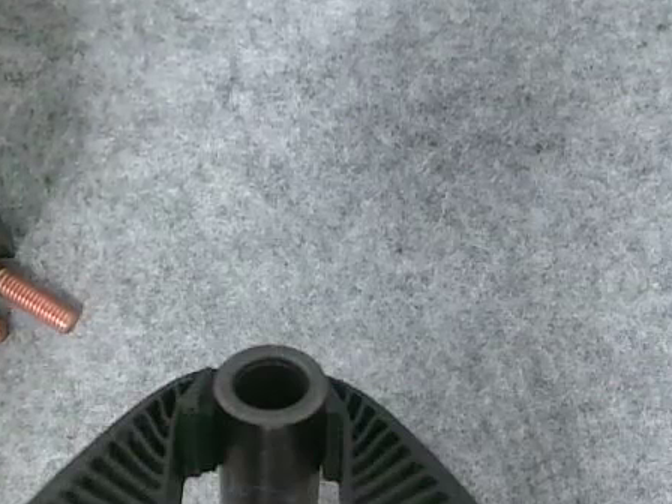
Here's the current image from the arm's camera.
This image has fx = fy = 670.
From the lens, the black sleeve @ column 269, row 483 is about 12 centimeters away.
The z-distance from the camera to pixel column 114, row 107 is 24 centimeters.
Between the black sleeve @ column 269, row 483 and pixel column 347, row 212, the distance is 13 centimeters.
